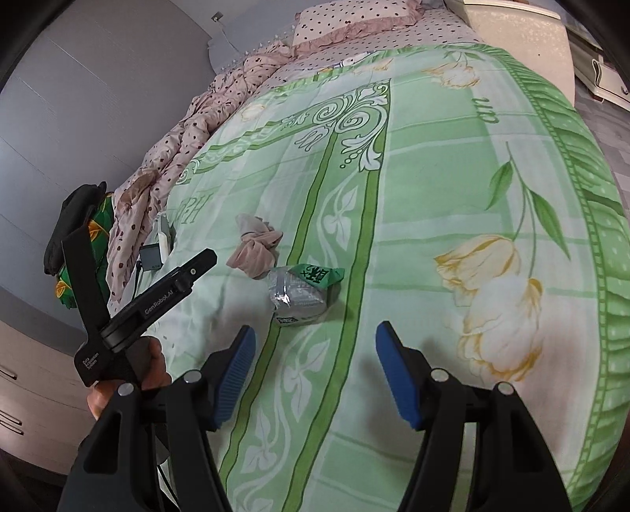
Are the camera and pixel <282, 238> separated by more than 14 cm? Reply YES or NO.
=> YES
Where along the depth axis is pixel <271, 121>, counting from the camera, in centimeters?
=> 50.9
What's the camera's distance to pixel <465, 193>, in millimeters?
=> 178
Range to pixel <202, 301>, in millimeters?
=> 336
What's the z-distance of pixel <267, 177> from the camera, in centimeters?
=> 38.7
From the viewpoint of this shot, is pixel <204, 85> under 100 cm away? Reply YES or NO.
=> NO
